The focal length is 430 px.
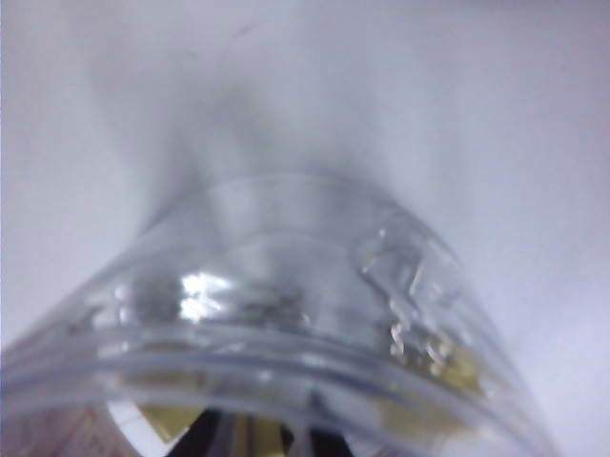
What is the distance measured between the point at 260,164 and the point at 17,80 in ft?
0.186

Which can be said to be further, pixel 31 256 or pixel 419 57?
pixel 31 256

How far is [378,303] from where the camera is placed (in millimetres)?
109

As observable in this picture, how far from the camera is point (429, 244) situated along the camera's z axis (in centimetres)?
10.1

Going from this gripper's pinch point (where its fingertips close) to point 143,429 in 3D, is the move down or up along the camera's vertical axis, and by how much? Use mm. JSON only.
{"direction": "down", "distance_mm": 21}

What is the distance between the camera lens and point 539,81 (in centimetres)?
8.6

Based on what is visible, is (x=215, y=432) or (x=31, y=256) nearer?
(x=215, y=432)

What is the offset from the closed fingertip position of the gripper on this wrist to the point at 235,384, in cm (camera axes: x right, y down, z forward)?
(-1.0, 0.1, 1.5)

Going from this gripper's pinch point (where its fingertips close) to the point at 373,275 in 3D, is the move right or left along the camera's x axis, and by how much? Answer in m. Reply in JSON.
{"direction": "right", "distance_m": 0.024}

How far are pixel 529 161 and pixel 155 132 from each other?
82 millimetres

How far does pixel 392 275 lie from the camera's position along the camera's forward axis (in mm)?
106

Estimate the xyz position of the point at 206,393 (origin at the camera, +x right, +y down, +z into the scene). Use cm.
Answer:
(-2.7, 4.2, 11.0)

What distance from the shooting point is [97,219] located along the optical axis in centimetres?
10.7

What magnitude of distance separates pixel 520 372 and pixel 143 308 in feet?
0.322

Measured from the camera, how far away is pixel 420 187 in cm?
9.6

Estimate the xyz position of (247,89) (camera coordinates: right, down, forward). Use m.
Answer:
(-0.014, -0.030, 0.092)

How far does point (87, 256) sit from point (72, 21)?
0.180 ft

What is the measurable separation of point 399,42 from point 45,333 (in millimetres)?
117

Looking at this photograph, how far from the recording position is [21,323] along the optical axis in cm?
12.1

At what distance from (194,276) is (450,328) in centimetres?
6.6

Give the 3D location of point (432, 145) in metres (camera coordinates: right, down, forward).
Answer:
(0.026, -0.018, 0.093)

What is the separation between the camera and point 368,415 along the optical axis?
4.60 inches

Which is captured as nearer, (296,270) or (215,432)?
(215,432)

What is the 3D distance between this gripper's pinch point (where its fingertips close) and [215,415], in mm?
13

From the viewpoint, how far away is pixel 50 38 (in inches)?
3.64
